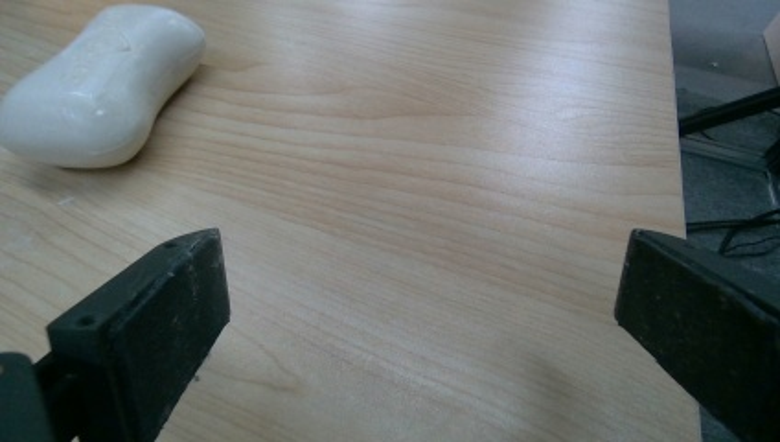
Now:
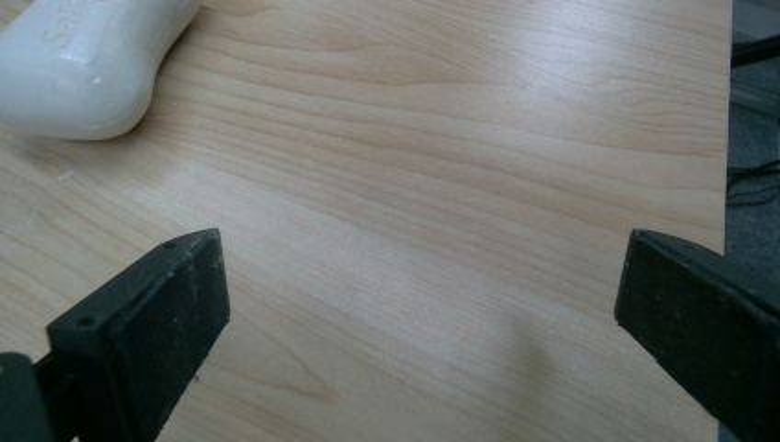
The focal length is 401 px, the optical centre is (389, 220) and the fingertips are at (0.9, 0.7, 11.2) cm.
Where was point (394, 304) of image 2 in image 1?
[371, 304]
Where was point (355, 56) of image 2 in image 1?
[336, 97]
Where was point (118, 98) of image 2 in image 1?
[119, 127]
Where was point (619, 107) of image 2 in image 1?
[576, 130]
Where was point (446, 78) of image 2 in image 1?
[417, 112]
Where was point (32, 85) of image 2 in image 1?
[44, 117]
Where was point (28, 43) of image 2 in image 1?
[46, 83]
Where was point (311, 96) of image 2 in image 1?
[295, 130]
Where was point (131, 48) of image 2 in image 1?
[135, 88]
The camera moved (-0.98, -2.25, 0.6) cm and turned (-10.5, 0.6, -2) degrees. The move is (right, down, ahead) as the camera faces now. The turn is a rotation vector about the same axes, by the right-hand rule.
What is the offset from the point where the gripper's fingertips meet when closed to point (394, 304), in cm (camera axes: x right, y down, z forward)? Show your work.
In image 1: (371, 304)
Lens distortion: small
With the camera's turn undone = (371, 304) rotated by (10.5, -0.6, 2) degrees = (366, 229)
Shift in y = 229 - 304 = -75 px
Pixels from centre = 229 - 220 = 9 px
Depth = (focal length * move down - pixels from centre * move ahead) / shift = (401 * (-2.25) - 9 * 0.6) / (-75) = (-902.25 - 5.4) / (-75) = -907.65 / (-75) = 12.1 cm
Right of the camera = (x - centre x) * depth / focal length = (394 - 389) * 12.1 / 401 = 0.2 cm
Down from the camera = (y - centre y) * depth / focal length = (304 - 220) * 12.1 / 401 = 2.5 cm
Offset = (right, down, depth) - fingertips = (0.2, 2.5, 12.1) - (0.9, 0.7, 11.2) = (-0.7, 1.8, 0.9) cm
If I closed now, would that point be between the fingertips? no
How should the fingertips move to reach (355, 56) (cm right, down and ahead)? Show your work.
In image 1: (336, 97)
Lens distortion: small
With the camera's turn undone = (336, 97) rotated by (10.5, -0.6, 2) degrees = (333, 8)
Shift in y = 8 - 56 = -48 px
Pixels from centre = 8 - 220 = -212 px
Depth = (focal length * move down - pixels from centre * move ahead) / shift = (401 * (-2.25) - (-212) * 0.6) / (-48) = (-902.25 - (-127.2)) / (-48) = -775.05 / (-48) = 16.1 cm
Right of the camera = (x - centre x) * depth / focal length = (355 - 389) * 16.1 / 401 = -1.4 cm
Down from the camera = (y - centre y) * depth / focal length = (56 - 220) * 16.1 / 401 = -6.6 cm
Offset = (right, down, depth) - fingertips = (-1.4, -6.6, 16.1) - (0.9, 0.7, 11.2) = (-2.3, -7.3, 4.9) cm
If I closed now, would that point be between the fingertips? no
